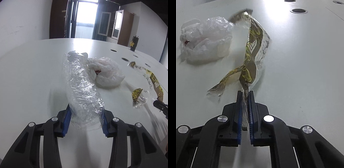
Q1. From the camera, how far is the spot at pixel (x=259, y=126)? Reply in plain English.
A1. Depth: 3.2 inches.

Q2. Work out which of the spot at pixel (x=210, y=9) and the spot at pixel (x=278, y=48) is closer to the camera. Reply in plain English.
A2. The closer one is the spot at pixel (x=278, y=48).

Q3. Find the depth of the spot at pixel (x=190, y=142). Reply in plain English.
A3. The depth is 2.5 inches.

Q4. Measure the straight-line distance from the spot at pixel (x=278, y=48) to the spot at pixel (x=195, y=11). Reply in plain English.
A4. Straight line: 32.4 inches.

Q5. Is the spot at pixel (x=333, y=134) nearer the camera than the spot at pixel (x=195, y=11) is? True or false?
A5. true

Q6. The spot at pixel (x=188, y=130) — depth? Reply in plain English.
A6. The depth is 2.6 inches.

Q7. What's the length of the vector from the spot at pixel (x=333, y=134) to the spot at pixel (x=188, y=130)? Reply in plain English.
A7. That's roughly 5.4 inches.

